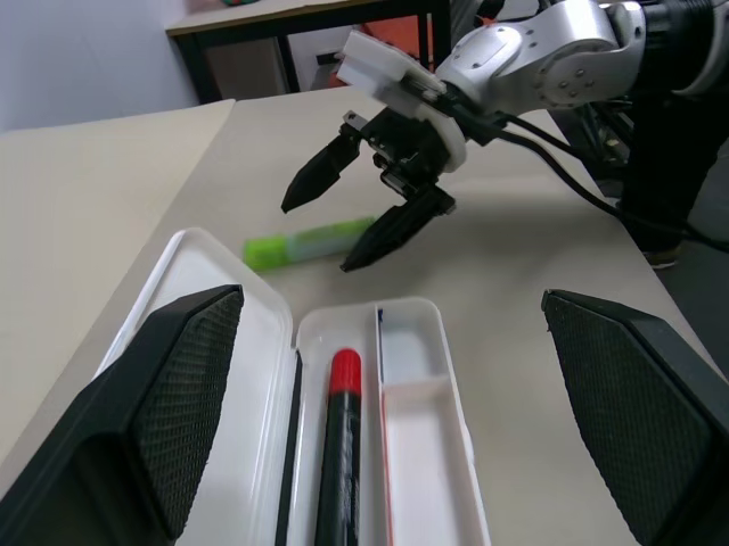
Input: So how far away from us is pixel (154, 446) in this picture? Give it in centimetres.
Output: 6.1
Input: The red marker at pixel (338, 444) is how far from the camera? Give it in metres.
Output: 0.219
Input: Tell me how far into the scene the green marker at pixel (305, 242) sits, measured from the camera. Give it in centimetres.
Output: 35.1
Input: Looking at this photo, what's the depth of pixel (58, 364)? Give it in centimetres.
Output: 30.6
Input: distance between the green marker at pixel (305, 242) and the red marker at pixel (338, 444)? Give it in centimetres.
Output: 17.4
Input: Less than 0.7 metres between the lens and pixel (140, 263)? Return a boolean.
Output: True
